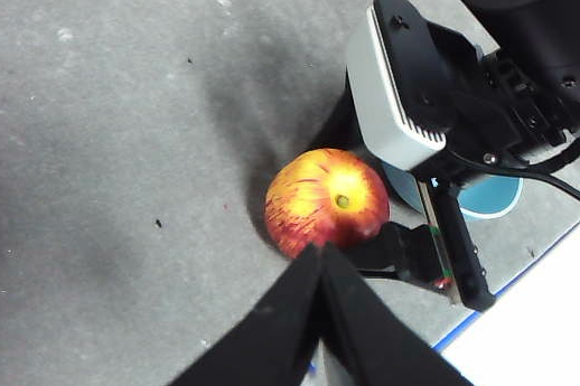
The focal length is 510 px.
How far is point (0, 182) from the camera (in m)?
0.274
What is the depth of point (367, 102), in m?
0.240
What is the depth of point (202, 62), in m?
0.376
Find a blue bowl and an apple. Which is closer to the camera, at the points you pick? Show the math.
Blue bowl: at (489, 199), depth ≈ 38.9 cm
Apple: at (326, 197), depth ≈ 28.7 cm
Comparison: 28.7 < 38.9
Closer to the camera: apple
